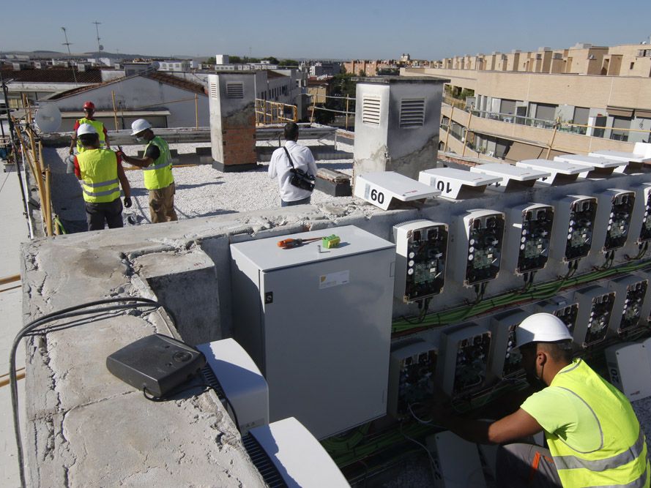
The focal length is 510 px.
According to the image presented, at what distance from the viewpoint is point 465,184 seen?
4.39 meters

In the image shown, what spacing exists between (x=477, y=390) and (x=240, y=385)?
3548 millimetres

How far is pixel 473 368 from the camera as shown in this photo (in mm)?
4797

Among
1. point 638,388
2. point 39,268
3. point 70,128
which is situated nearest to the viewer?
point 39,268

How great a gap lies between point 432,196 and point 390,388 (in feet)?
5.55

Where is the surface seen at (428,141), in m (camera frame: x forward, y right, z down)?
(6.53, 1.34, -1.33)

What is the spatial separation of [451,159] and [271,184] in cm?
427

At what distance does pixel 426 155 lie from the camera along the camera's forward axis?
6.55 metres

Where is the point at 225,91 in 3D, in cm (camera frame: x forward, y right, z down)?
(1139, -223, -343)

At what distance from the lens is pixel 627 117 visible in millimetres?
27891

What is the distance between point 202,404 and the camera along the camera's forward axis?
6.48 feet

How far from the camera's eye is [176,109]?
28.7 m

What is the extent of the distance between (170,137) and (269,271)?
11895mm

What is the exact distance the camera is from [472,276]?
4495 mm

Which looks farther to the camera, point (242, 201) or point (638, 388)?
point (242, 201)

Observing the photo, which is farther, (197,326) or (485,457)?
(485,457)

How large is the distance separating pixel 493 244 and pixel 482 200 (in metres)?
0.43

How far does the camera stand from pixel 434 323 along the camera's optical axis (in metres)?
4.72

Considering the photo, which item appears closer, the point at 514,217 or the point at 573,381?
the point at 573,381

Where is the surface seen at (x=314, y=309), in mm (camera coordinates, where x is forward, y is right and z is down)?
(3391, -73, 436)

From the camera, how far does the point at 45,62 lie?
50323 millimetres

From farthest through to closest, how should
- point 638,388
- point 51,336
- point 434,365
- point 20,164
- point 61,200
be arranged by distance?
point 20,164 > point 61,200 > point 638,388 > point 434,365 > point 51,336

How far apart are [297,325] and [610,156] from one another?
15.1ft
